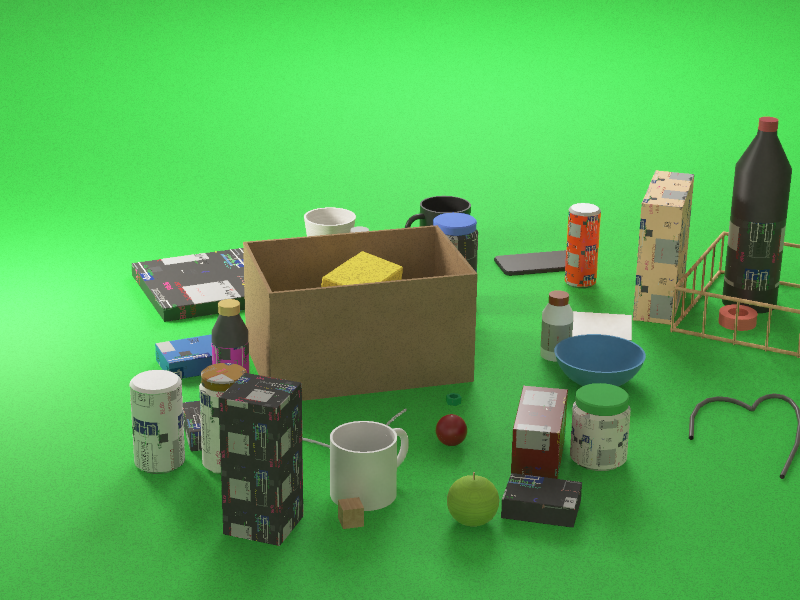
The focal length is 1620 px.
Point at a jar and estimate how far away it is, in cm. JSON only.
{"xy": [600, 427], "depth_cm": 209.7}
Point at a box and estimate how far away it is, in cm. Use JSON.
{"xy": [185, 355], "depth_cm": 237.0}
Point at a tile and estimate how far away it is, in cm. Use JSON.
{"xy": [602, 324], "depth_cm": 255.3}
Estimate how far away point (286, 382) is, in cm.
193.8
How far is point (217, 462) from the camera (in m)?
2.095
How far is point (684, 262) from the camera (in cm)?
264.5
